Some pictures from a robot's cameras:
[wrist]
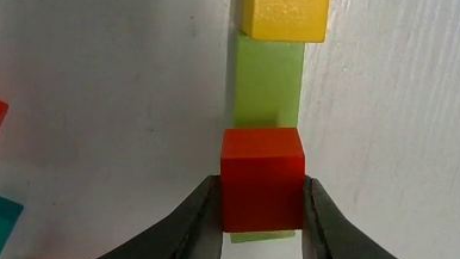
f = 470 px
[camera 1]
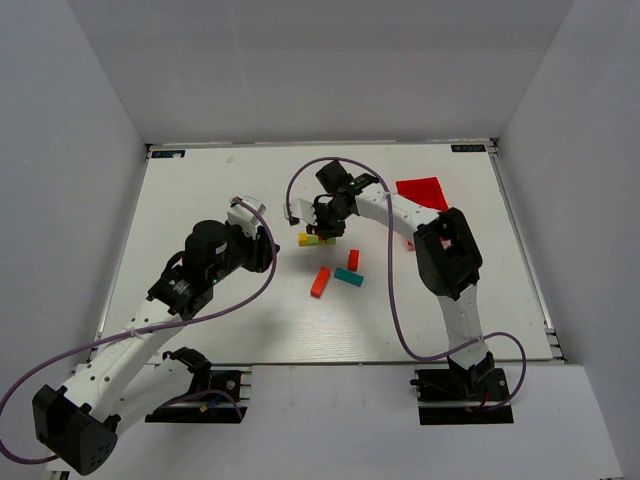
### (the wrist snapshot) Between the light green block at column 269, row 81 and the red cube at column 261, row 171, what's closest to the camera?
red cube

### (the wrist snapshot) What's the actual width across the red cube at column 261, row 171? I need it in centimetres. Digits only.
2.6

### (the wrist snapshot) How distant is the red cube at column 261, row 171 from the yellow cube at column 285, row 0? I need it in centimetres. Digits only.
5.5

